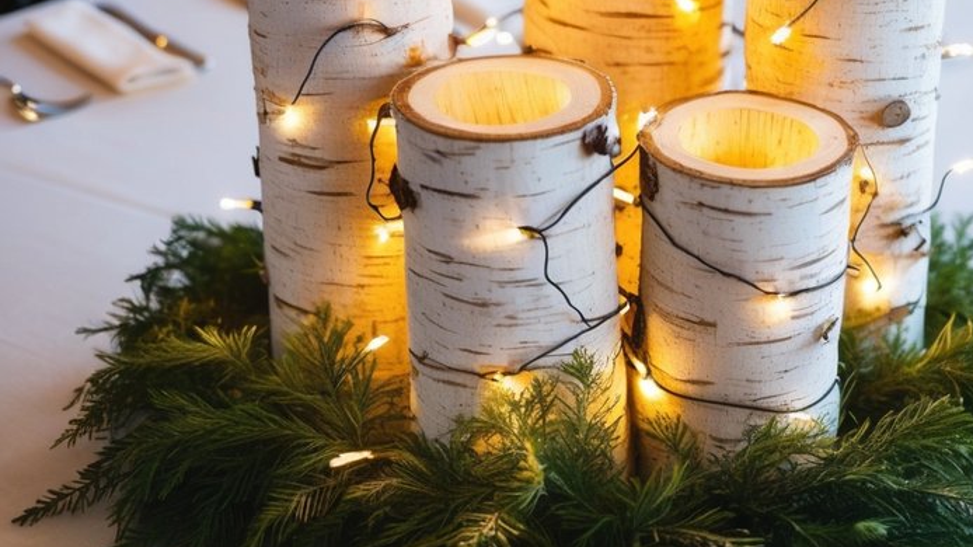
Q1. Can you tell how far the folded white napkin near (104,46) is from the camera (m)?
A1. around 1.743 m

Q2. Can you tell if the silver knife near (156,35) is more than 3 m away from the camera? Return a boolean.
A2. false

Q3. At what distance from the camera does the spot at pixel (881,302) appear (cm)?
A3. around 135.4 cm

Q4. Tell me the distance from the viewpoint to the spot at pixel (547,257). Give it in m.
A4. around 1.232 m

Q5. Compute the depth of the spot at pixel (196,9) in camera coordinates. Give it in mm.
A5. around 1840 mm

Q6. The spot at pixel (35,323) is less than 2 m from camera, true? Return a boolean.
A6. true

